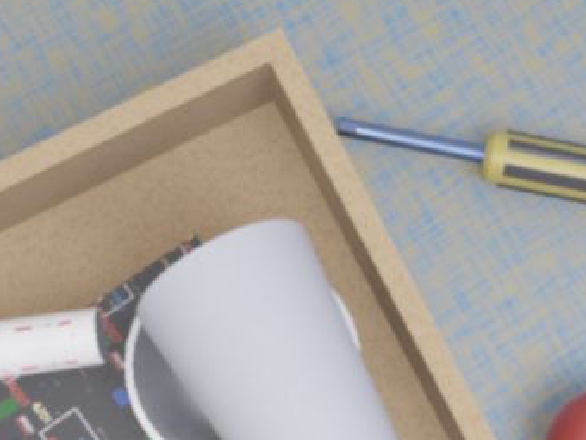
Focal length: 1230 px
Operator: Please tell me the depth of the battery at column 45, row 342 as seen from the camera.
(A) 56.6 centimetres
(B) 123.9 centimetres
Robot: (A)
Operator: What depth would a depth sensor at the camera report for point column 481, row 421?
(A) 26.0 centimetres
(B) 54.2 centimetres
Robot: (B)
Operator: The cup at column 274, row 370 is how far from the camera?
(A) 24.4 centimetres
(B) 49.4 centimetres
Robot: (B)
Operator: Would point column 95, row 154 be more than 100 centimetres from the camera in this shot?
(A) Yes
(B) No
Robot: (B)
